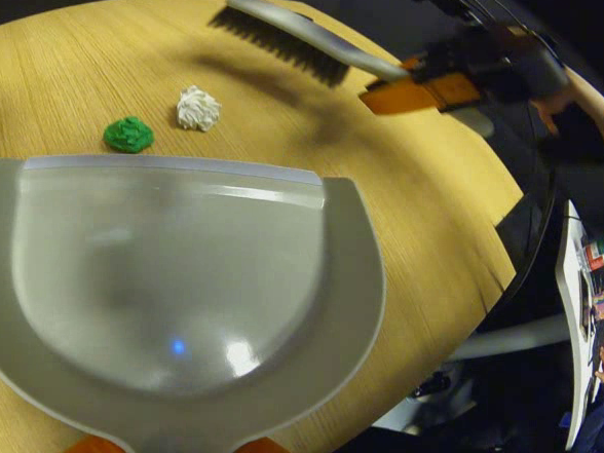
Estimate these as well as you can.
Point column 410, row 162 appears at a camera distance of 35.0cm.
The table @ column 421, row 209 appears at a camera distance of 32.0cm.
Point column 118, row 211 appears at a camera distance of 13.0cm.
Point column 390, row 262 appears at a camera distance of 26.9cm.
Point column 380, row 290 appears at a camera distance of 13.8cm.
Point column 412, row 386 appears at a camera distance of 22.9cm.
